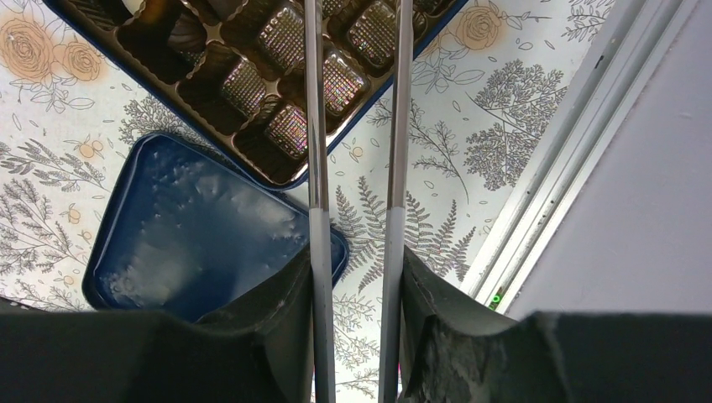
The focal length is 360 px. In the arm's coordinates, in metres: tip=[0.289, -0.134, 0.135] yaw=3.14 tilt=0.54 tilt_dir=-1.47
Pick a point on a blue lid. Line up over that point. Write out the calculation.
Blue lid: pixel (199, 235)
Spot straight below the gripper: (370, 172)
Error right in the image: about -0.141 m
Error up in the image: about -0.053 m
Image right, in the arm's axes = (cos(yaw), sin(yaw)) = (cos(3.14), sin(3.14)) = (-1.000, 0.002)
Image up, in the arm's axes = (-sin(yaw), cos(yaw)) = (-0.002, -1.000)
Move = error right * image right + error up * image up = -0.141 * (-1.000, 0.002) + (-0.053) * (-0.002, -1.000) = (0.141, 0.053) m
Target = tip + move = (0.289, -0.134) + (0.141, 0.053) = (0.430, -0.081) m
Distance to move = sqrt(0.141^2 + 0.053^2) = 0.151 m
Lined up to begin with (within 0.02 m)? 0.151 >= 0.02, so no
